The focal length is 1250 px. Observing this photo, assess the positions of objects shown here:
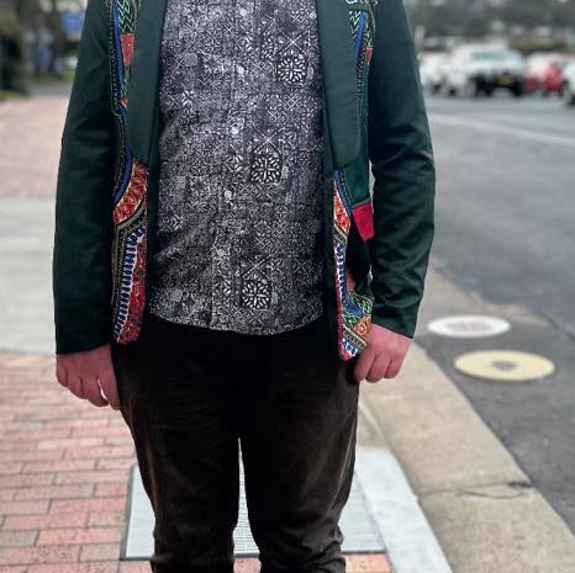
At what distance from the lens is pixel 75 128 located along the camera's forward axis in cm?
255

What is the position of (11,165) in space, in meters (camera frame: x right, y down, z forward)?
(-3.32, -1.46, 15.00)

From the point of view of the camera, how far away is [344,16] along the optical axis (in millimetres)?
2470

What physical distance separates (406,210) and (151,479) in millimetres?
778

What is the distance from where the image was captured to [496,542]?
423 cm

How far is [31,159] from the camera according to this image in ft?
51.5

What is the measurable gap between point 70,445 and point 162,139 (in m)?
2.53

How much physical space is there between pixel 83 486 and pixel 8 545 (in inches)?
21.1

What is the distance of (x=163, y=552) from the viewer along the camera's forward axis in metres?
2.68

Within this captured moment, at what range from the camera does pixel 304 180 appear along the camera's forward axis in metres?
2.49

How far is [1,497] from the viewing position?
13.9 ft

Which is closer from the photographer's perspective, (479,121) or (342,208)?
(342,208)

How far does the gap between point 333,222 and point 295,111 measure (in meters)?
0.23

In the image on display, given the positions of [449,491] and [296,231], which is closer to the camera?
[296,231]

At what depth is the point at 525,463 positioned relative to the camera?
500 cm

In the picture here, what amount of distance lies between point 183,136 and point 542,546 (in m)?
2.30

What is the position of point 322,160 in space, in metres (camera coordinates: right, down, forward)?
(0.07, -0.25, 2.51)

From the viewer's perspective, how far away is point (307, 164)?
2495 mm

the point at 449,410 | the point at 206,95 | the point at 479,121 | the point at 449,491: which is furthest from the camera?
the point at 479,121

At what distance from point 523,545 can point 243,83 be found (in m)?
2.31

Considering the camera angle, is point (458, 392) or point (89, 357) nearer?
point (89, 357)

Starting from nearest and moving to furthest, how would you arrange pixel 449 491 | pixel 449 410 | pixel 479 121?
pixel 449 491 → pixel 449 410 → pixel 479 121

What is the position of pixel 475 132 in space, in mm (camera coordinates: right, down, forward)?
(3215, -2635, 21265)
